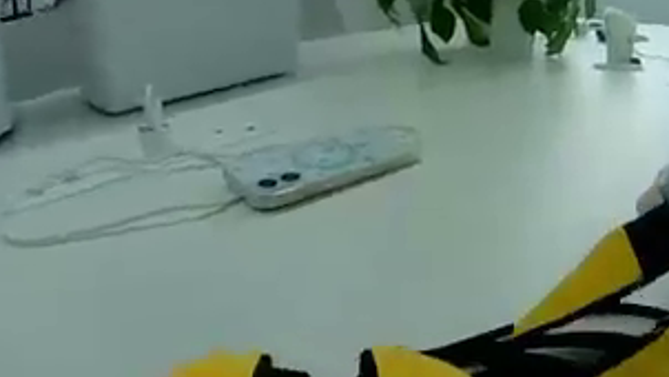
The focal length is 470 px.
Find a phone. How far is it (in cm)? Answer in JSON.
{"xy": [324, 169], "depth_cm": 34.2}
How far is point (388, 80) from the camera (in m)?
0.699
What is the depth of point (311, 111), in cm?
55.6
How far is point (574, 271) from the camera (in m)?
0.130
